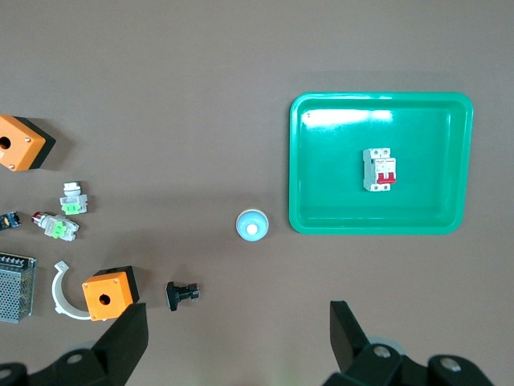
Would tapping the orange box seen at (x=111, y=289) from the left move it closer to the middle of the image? Yes
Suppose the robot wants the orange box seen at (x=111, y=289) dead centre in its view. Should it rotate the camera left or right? Left
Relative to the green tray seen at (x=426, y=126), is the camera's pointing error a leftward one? Yes
